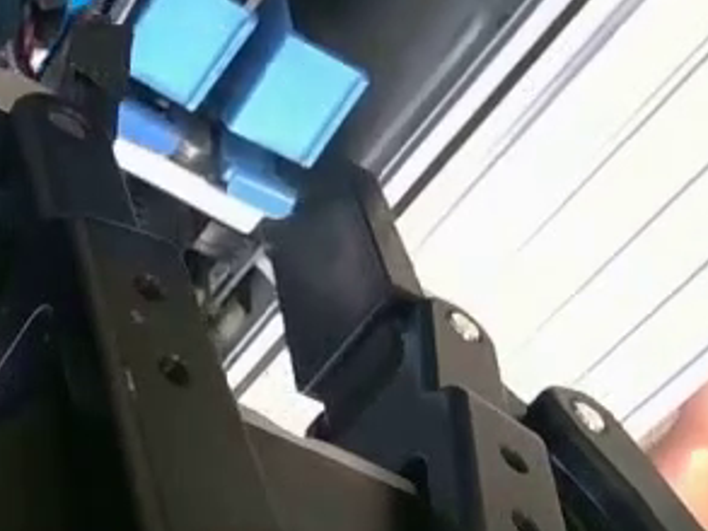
Which one is deeper in the image, point column 114, row 235 or point column 508, row 172? Answer in a sentence.
Answer:
I think point column 508, row 172.
how far between point column 542, row 457 and point column 250, row 264
I need it in cm. Tell me briefly.
Answer:
Estimated: 15 centimeters.
What's the camera depth reading for point column 581, row 290, in cm? Answer in a sentence.
Answer:
The camera is 46 centimeters from point column 581, row 290.
Checking: how far is point column 250, row 264 from my camera right now, in cm? Answer in a sentence.
Answer:
The depth is 25 centimeters.
Depth to point column 542, row 457, please. I need it in cm. Tell me briefly.
Answer:
Roughly 10 centimeters from the viewpoint.
is the camera less than 22 centimeters away from point column 622, row 252
(yes/no)
Answer:
no
Guess how far point column 496, row 49 is from the lens. I need it in cm. Tell me briefly.
Answer:
About 20 centimeters from the camera.
What's the straight distance from point column 496, row 49 over to point column 581, row 290, in cm? Tell me briefly.
Answer:
27 centimeters
